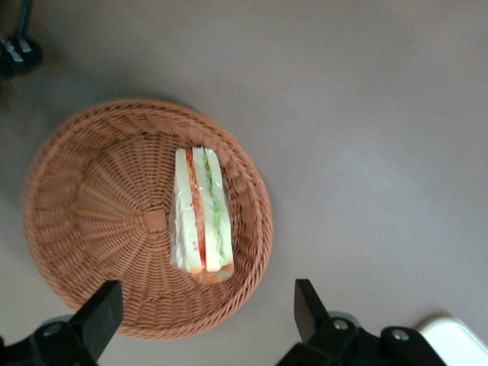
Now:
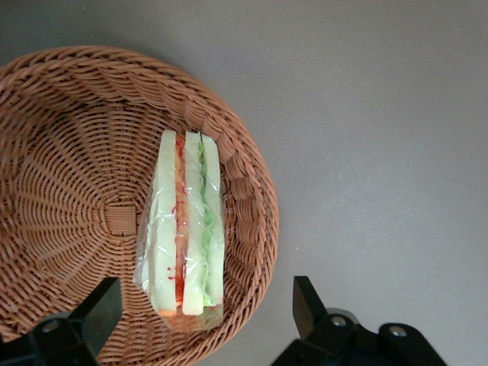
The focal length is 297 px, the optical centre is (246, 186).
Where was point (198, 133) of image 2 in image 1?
[201, 147]
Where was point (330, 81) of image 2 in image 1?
[295, 92]
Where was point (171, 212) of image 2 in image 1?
[190, 206]
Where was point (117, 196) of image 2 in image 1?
[150, 203]
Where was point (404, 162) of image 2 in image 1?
[364, 143]
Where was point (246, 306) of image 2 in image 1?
[256, 271]
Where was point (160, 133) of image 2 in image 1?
[174, 151]
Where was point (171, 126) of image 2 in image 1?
[181, 145]
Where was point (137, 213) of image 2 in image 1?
[166, 214]
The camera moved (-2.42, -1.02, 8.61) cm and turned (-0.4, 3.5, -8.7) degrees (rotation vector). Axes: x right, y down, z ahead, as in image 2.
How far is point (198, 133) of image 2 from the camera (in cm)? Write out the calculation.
In image 1: (201, 147)
Lens distortion: small
Without the rotation = (201, 147) rotated by (0.4, -3.5, 8.7) degrees = (189, 137)
Disparity in x = 189 - 198 = -9 px, too small to triangulate
Depth ≈ 25.7 cm
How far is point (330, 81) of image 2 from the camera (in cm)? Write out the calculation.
In image 1: (295, 92)
Lens distortion: small
Without the rotation = (295, 92) rotated by (0.4, -3.5, 8.7) degrees = (290, 98)
Disparity in x = 290 - 330 = -40 px
Pixels from centre = 290 - 246 = 44 px
Depth = (focal length * move right - pixels from centre * move ahead) / disparity = (297 * (-2.42) - 44 * 8.61) / (-40) = (-718.74 - 378.84) / (-40) = -1097.58 / (-40) = 27.4 cm
